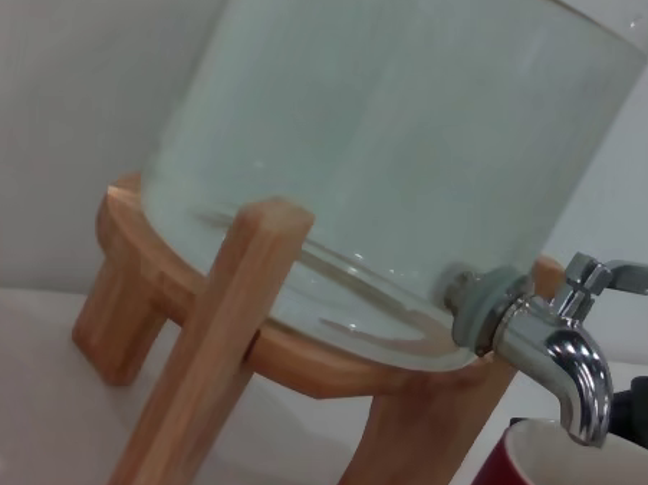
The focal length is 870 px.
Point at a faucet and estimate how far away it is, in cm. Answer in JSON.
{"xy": [558, 340], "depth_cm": 27.3}
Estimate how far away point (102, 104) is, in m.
0.42
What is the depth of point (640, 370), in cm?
79.5
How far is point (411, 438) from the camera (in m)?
0.36
